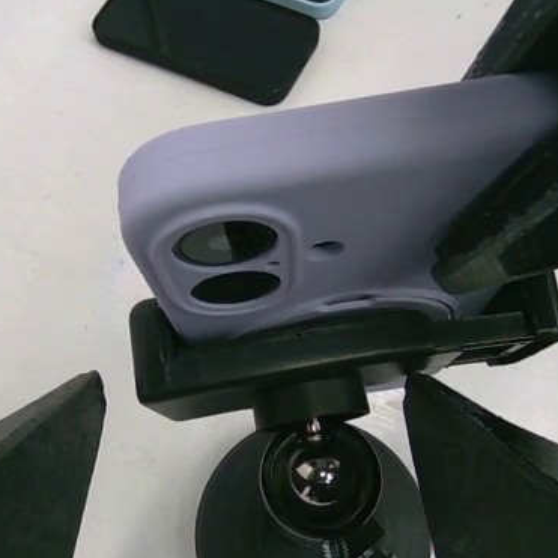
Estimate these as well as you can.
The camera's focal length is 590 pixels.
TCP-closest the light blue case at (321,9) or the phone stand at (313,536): The phone stand.
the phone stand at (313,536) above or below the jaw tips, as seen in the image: Below.
